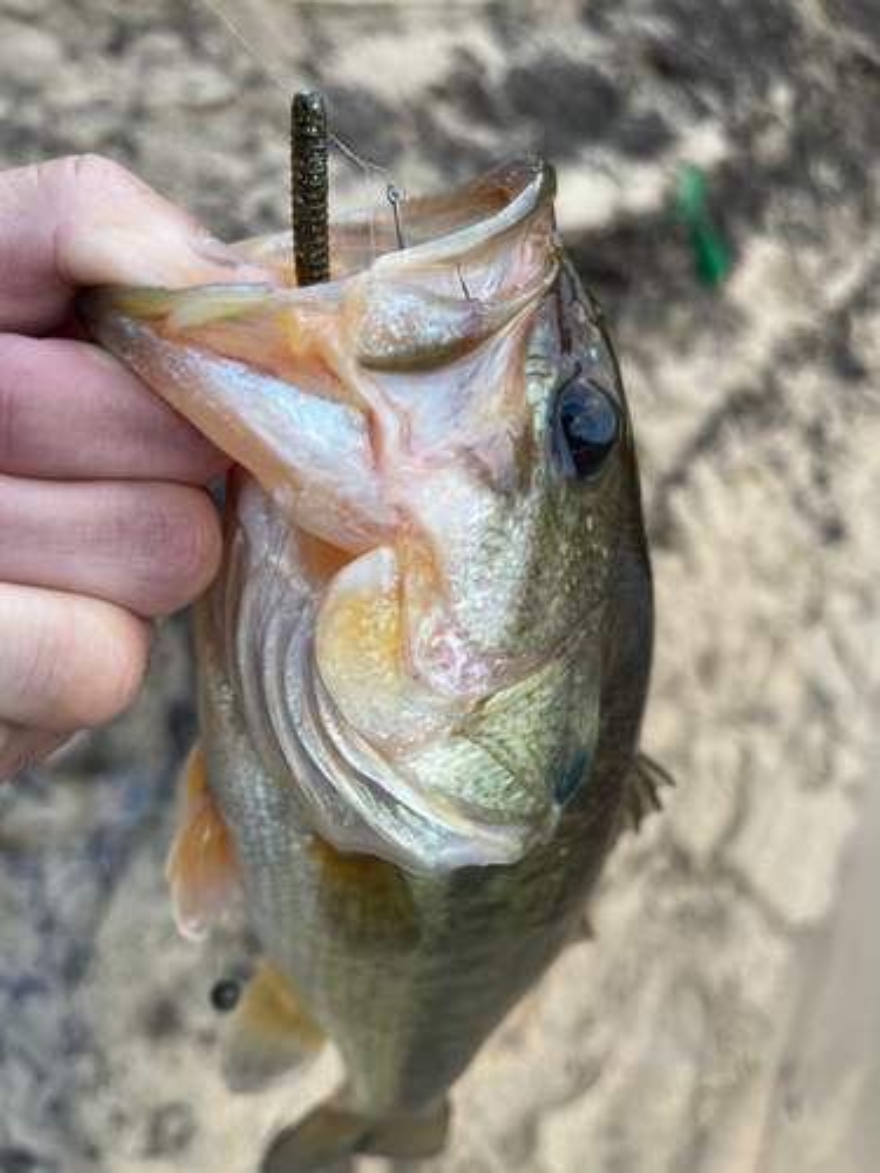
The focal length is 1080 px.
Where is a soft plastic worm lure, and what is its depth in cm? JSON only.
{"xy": [310, 191], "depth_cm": 16.5}
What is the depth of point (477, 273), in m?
0.174
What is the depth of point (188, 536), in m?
0.188
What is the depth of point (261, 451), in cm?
17.2
